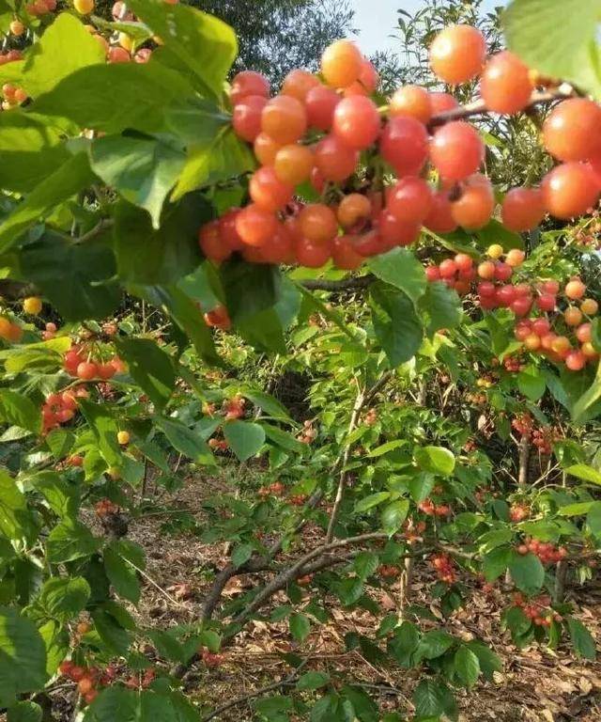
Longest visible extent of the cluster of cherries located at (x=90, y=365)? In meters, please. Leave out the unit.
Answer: 0.042
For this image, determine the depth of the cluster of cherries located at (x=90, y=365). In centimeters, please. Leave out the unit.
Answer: 73.2
